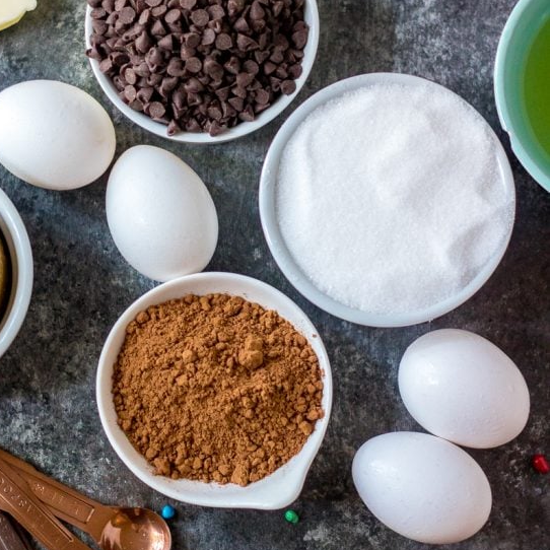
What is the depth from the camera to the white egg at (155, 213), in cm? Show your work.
Edge pixels: (159, 147), (159, 282)
True span parallel to the image plane ≈ 5.6 cm
Span in pixels = 282 - 147 = 135 px
Focal length ≈ 1570 px
Distance = focal length × true span / span in pixels = 1570 × 5.6 / 135 = 65.1 cm
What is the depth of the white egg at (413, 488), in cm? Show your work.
Edge pixels: (355, 488), (491, 488)
True span parallel to the image plane ≈ 5.6 cm
Span in pixels = 491 - 355 = 136 px
Distance = focal length × true span / span in pixels = 1570 × 5.6 / 136 = 64.6 cm
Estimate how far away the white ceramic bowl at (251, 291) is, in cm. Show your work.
Edge pixels: (214, 271), (214, 508)
True span parallel to the image plane ≈ 9.9 cm
Span in pixels = 508 - 271 = 237 px
Distance = focal length × true span / span in pixels = 1570 × 9.9 / 237 = 65.6 cm
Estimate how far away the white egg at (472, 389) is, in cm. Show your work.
Edge pixels: (398, 389), (528, 389)
True span parallel to the image plane ≈ 5.4 cm
Span in pixels = 528 - 398 = 130 px
Distance = focal length × true span / span in pixels = 1570 × 5.4 / 130 = 65.2 cm
